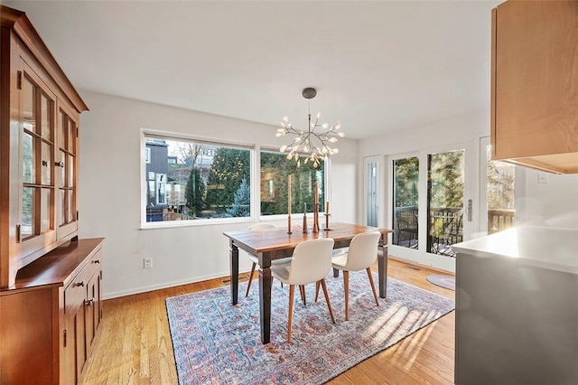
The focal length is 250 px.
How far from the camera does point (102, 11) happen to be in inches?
64.0

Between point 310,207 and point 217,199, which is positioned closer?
point 217,199

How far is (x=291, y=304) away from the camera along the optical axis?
6.98 ft

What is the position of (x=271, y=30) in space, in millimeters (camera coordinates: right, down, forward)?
(-126, -1163, 1792)

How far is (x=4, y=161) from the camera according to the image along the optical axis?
1097 mm

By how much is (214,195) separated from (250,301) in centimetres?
169

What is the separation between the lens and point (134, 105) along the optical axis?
309cm

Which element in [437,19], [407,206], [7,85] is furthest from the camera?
[407,206]

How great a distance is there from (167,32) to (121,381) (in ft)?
7.97

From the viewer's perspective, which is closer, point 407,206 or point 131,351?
point 131,351

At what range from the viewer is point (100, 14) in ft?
5.44

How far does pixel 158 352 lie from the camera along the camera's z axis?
1.94m

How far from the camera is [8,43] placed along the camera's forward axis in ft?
3.65

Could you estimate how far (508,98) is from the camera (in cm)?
77

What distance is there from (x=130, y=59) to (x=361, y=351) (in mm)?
3092

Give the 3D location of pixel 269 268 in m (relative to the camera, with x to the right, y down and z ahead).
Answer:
(-0.16, 0.63, 2.08)

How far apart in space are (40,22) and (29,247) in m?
1.54

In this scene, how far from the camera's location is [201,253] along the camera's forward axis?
11.6ft

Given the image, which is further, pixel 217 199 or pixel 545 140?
pixel 217 199

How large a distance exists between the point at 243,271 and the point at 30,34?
3376 millimetres

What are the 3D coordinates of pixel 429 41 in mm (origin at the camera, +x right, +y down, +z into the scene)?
(1073, -1156, 1909)

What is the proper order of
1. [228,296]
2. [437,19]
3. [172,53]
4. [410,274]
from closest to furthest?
[437,19] → [172,53] → [228,296] → [410,274]

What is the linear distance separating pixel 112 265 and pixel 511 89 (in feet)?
12.3
